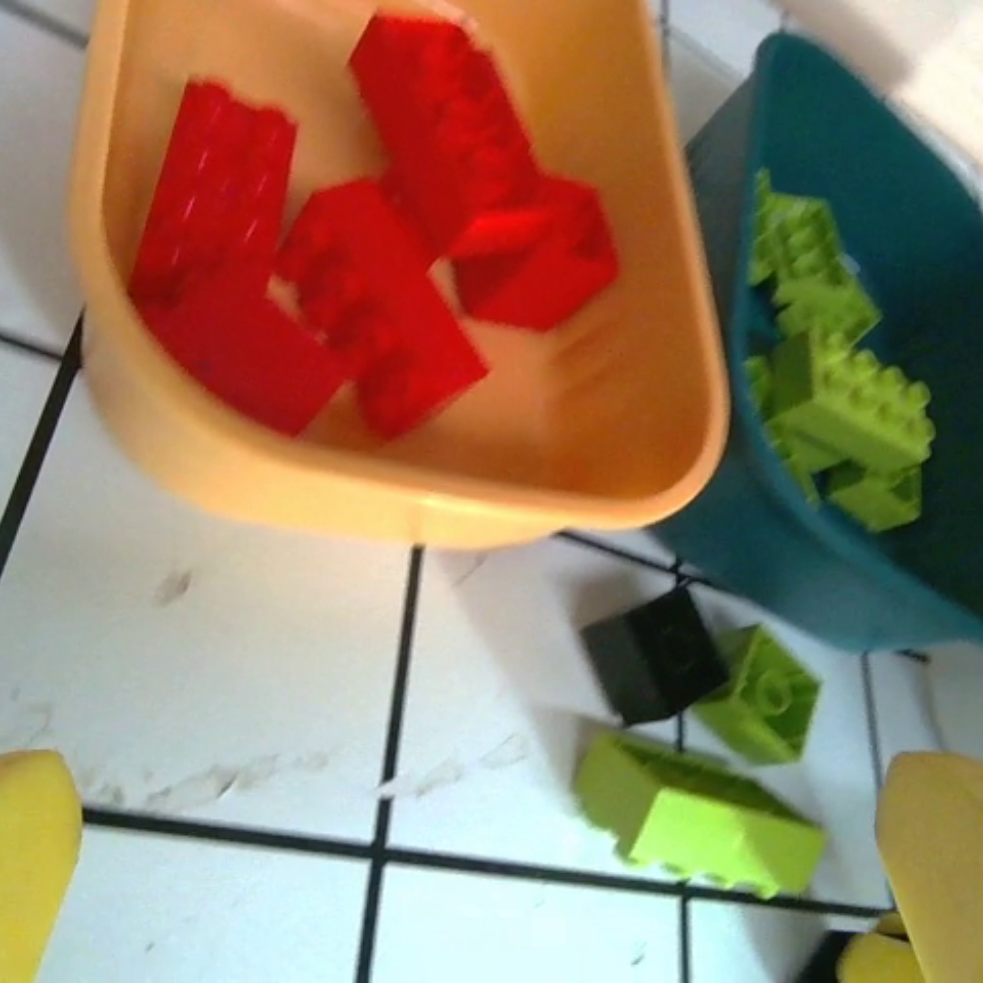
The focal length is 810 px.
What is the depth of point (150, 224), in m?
0.20
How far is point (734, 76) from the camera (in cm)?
43.4
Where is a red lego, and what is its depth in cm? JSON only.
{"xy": [351, 257], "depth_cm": 21.1}
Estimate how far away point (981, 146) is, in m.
0.58
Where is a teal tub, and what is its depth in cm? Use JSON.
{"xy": [965, 572], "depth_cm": 30.6}
